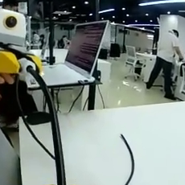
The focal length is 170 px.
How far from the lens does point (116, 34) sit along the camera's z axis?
17.744 ft

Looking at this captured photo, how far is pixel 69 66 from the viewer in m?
0.86

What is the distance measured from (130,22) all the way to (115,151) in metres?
5.59

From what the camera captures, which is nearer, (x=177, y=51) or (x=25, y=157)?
(x=25, y=157)

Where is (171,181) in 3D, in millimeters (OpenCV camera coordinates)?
(224, 226, 377)

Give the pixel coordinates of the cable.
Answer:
[57, 134]

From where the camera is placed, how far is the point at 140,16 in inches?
208.52

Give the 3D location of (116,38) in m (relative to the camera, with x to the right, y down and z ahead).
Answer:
(0.824, -1.779, 5.453)

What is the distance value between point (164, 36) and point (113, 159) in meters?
3.65

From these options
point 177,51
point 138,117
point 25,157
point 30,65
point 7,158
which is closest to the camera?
point 30,65

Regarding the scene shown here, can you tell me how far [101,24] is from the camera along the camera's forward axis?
2.184ft

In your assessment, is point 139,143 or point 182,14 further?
point 182,14

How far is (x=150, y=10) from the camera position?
17.105 feet

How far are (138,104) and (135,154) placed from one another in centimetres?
262.7

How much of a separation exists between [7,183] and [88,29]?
0.70 metres

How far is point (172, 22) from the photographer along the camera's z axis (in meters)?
5.26

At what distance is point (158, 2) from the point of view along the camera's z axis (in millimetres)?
4383

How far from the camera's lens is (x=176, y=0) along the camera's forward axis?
3.88 metres
